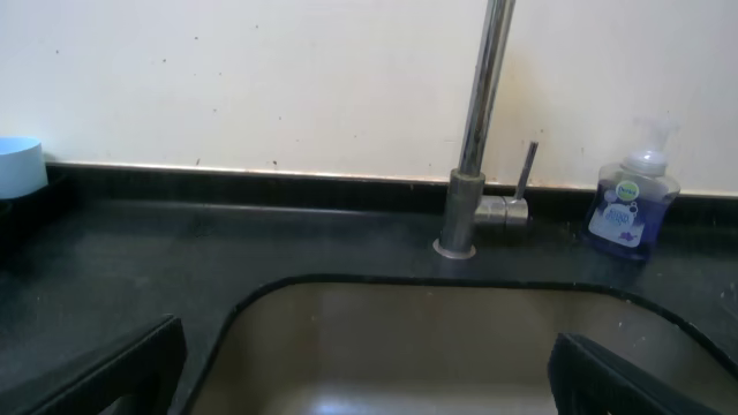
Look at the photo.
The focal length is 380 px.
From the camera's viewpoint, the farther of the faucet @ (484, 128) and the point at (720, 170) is the point at (720, 170).
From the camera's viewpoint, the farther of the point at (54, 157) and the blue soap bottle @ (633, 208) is the point at (54, 157).
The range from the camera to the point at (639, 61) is 45.9 cm.
